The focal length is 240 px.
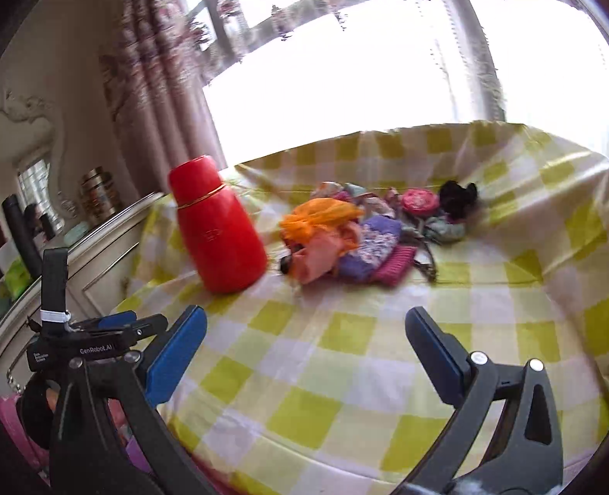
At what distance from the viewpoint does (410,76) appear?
15.67 inches

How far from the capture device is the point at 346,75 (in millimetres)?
470

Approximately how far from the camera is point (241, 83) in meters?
0.573

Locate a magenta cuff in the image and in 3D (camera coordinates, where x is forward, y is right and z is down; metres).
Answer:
(376, 250), at (0.324, 0.101, 0.004)

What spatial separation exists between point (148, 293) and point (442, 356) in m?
0.528

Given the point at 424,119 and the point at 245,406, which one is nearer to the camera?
the point at 245,406

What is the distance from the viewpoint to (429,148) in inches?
16.61

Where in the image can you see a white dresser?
(94,266)

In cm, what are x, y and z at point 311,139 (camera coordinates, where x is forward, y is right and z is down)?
(60.4, 1.9, -29.4)

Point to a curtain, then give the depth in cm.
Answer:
[160,84], 43.1 cm

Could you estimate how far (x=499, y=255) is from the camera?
257mm

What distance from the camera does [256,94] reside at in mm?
580

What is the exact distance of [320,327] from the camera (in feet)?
0.918

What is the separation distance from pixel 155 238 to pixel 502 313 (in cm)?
66.0

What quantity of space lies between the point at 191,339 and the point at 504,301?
0.305m

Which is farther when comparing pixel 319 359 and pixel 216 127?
pixel 216 127

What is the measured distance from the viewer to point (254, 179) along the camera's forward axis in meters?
0.651

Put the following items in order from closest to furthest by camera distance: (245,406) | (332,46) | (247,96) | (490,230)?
(245,406) → (490,230) → (332,46) → (247,96)

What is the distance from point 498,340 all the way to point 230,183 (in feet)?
2.254

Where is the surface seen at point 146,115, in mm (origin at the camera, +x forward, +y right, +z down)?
(451, -417, -340)
